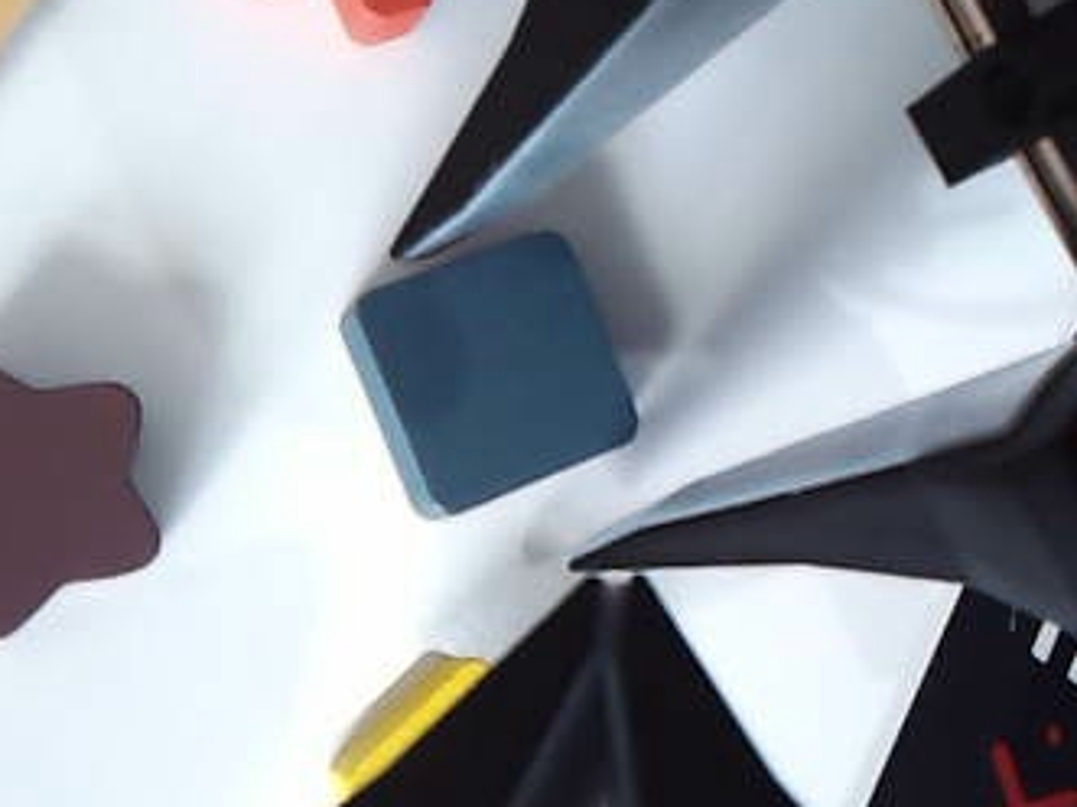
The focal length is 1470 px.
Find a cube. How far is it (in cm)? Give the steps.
Location: (492, 375)
Opposite edges: (379, 416), (608, 322)
Size in pixels = √((608 - 379)² + (416 - 322)²) = 248 px
Actual size ≈ 3.8 cm
Depth = focal length · actual size / size in pixels = 1470 · 3.8 / 248 = 22.5 cm
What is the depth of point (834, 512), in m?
0.165
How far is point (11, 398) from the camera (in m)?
0.197
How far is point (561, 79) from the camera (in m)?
0.172
